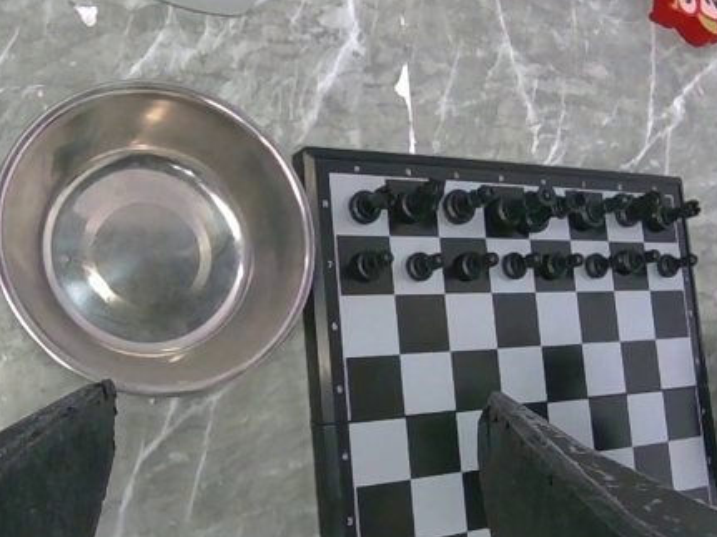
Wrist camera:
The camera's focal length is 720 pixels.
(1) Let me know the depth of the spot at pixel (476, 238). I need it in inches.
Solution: 16.3 in
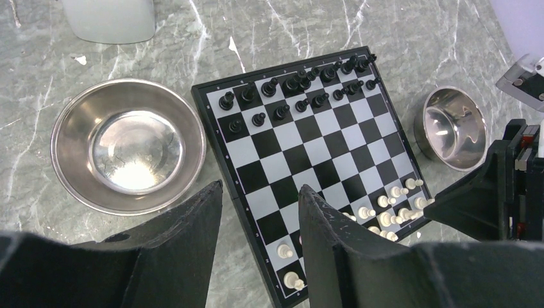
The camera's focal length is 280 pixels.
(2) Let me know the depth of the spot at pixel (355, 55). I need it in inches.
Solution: 16.5 in
